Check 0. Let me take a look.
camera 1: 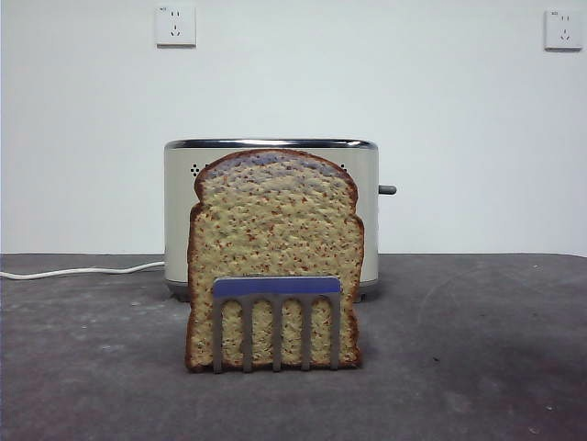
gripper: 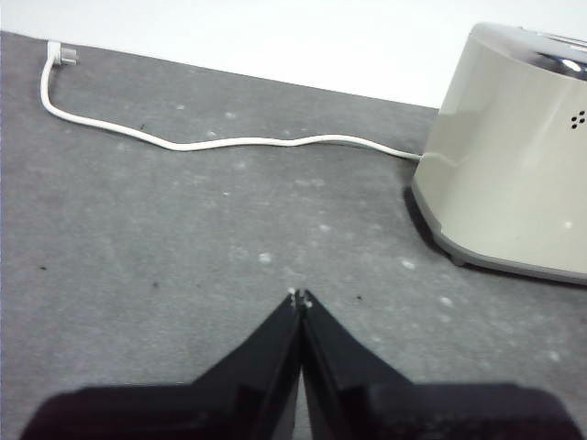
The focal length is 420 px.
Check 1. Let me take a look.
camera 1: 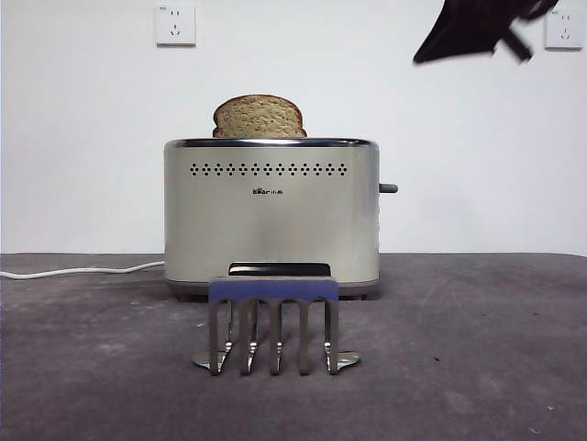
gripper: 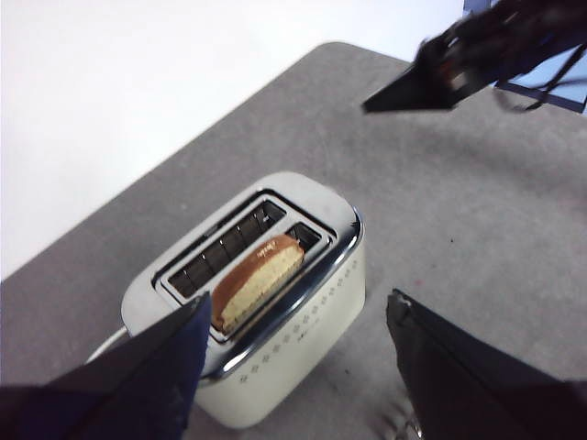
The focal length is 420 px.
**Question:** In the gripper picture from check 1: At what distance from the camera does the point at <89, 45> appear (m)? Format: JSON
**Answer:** {"answer_m": 0.629}

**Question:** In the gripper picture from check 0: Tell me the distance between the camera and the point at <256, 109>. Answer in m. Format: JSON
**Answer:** {"answer_m": 0.611}

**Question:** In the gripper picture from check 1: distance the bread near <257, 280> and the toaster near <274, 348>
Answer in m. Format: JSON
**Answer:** {"answer_m": 0.075}

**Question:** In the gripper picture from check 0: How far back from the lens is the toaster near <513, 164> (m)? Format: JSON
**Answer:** {"answer_m": 0.304}

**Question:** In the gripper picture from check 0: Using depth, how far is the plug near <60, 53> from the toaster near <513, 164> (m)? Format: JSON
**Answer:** {"answer_m": 0.641}

